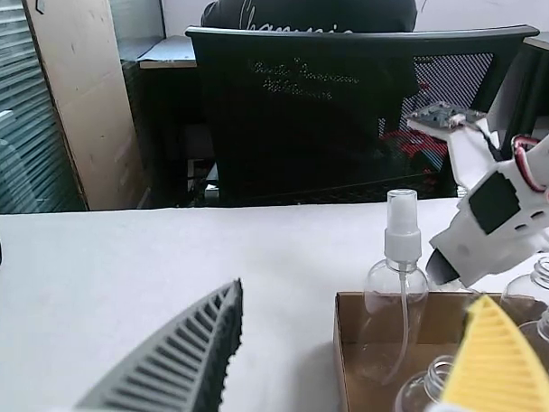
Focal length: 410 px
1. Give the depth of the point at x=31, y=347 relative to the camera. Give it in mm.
338 mm
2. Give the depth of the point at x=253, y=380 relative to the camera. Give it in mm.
313 mm
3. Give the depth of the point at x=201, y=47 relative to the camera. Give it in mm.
534 mm
